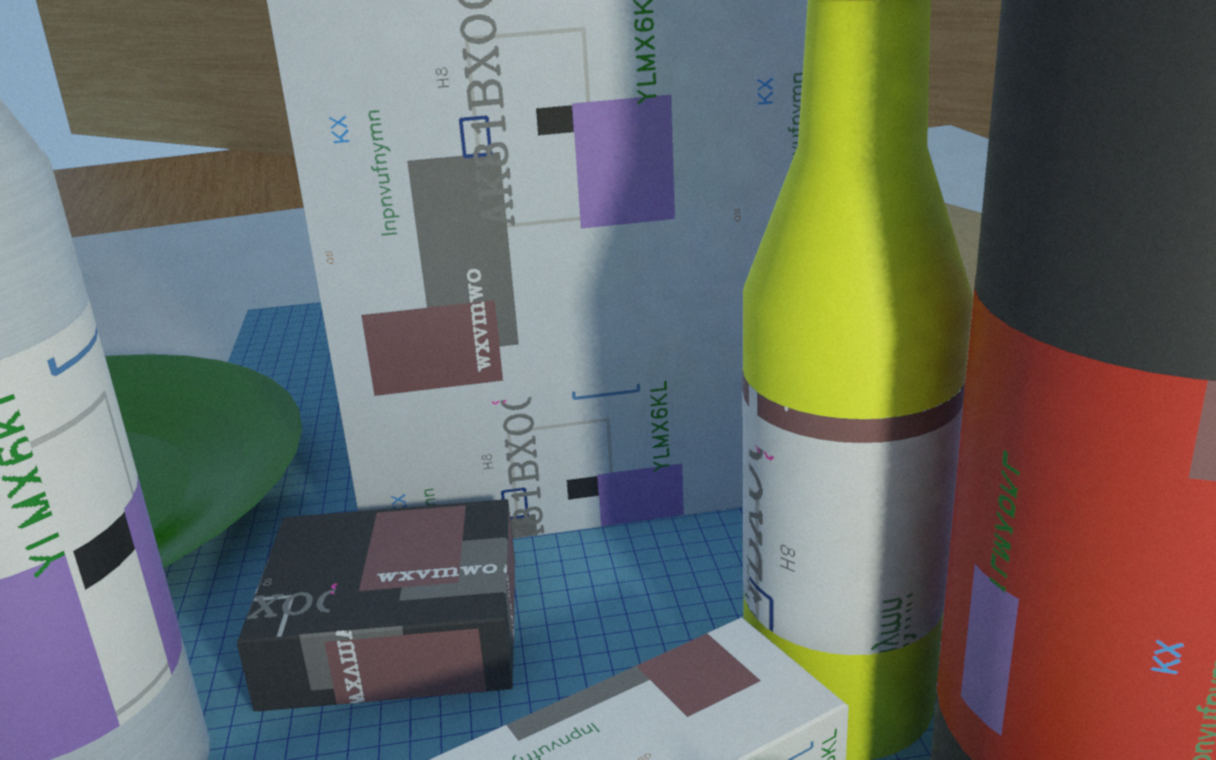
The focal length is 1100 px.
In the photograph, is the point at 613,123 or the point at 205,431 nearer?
the point at 613,123

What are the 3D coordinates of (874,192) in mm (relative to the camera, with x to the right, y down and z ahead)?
(64, -45, 266)

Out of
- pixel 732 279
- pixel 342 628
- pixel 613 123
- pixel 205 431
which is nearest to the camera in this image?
pixel 342 628

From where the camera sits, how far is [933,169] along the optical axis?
27.5 centimetres

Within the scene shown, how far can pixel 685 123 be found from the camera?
15.16 inches

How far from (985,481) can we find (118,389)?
0.463 meters

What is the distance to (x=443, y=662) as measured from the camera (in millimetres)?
358

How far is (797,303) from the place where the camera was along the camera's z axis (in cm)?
27.5

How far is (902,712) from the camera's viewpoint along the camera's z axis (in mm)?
324

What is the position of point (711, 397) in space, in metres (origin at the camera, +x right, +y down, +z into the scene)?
(0.040, 0.007, 0.432)

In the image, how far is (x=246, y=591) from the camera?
423mm

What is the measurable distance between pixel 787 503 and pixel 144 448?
1.152 feet

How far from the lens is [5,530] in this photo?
26.5 cm

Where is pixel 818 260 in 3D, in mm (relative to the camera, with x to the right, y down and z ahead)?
(52, -29, 271)

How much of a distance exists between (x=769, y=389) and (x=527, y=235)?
0.445ft

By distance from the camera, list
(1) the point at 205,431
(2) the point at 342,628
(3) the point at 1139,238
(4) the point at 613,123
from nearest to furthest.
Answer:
1. (3) the point at 1139,238
2. (2) the point at 342,628
3. (4) the point at 613,123
4. (1) the point at 205,431

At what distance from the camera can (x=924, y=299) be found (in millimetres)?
270

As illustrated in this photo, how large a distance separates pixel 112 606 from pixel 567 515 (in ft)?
0.625

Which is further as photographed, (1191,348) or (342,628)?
(342,628)

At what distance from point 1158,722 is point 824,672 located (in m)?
0.099

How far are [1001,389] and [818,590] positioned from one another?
94mm

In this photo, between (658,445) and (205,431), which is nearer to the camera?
(658,445)

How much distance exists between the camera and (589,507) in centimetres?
44.5
